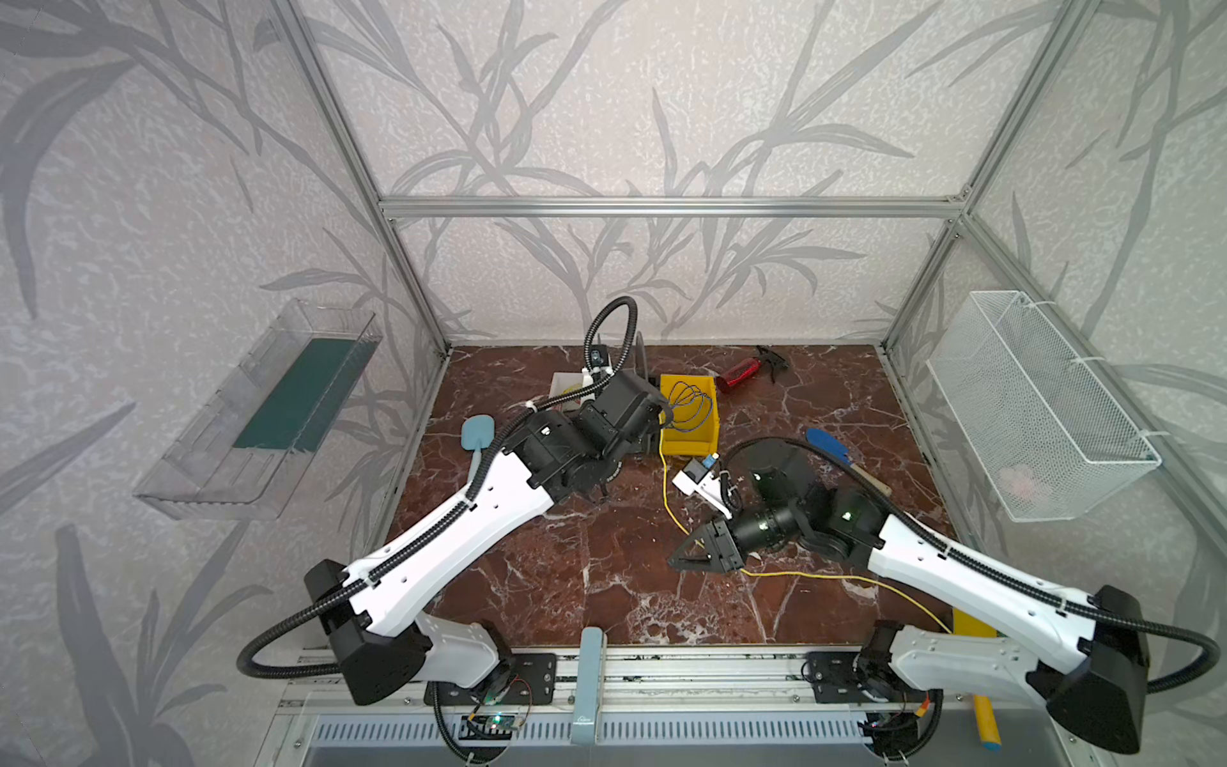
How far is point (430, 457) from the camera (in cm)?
102.4
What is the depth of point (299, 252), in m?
0.780
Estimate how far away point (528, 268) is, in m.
1.108
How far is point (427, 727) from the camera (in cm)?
71.6
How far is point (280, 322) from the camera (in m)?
0.728
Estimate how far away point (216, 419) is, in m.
0.623
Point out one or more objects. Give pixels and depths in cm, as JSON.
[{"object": "green circuit board", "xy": [497, 721], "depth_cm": 71.6}, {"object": "aluminium base rail", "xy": [766, 698], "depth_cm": 74.3}]
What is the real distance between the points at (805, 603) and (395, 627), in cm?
67.7
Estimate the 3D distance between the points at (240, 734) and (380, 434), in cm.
52.1
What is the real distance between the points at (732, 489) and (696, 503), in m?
0.334
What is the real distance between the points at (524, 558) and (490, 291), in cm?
63.4
